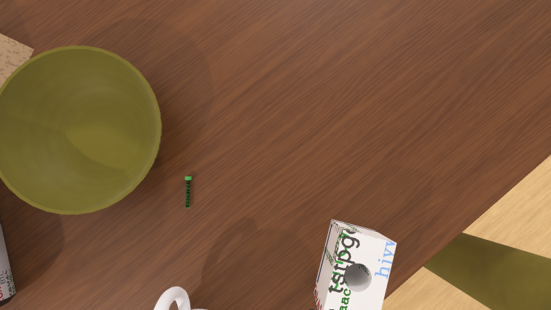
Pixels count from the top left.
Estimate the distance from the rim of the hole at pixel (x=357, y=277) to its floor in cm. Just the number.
3.4
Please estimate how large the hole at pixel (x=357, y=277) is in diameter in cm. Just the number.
2.1
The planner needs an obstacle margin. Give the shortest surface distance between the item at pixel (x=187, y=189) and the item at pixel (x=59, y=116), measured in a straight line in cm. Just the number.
3.1
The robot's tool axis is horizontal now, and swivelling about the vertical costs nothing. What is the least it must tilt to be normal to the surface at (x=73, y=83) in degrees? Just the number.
46
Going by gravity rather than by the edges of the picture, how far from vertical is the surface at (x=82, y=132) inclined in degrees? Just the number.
90
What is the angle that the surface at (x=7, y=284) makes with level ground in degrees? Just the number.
70
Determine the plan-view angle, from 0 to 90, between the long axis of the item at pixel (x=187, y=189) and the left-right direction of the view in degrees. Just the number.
89
